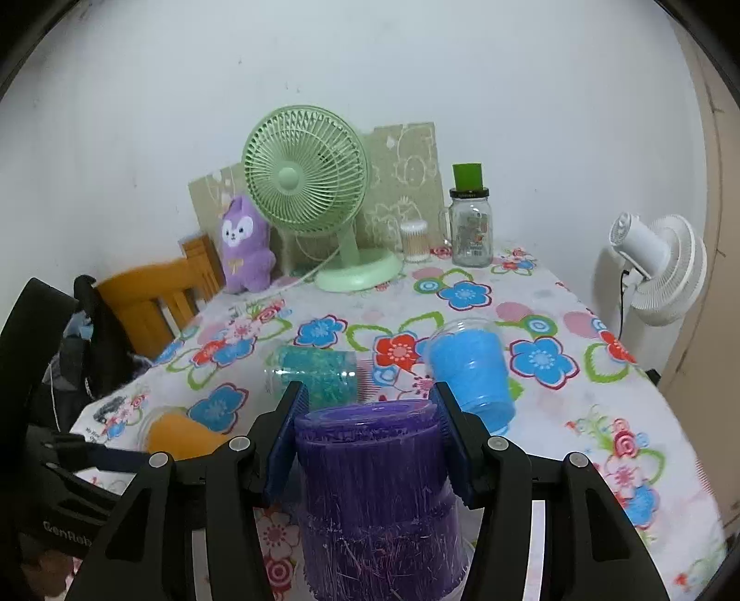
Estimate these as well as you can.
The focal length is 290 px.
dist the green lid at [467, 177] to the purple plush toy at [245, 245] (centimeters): 44.6
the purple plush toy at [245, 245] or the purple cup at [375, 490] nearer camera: purple cup
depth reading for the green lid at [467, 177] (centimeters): 41.8
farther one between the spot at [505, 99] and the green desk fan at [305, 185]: spot at [505, 99]
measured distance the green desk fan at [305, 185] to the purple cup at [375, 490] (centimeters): 38.5
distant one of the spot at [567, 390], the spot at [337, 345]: spot at [337, 345]
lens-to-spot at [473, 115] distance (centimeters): 45.8
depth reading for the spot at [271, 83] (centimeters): 43.8
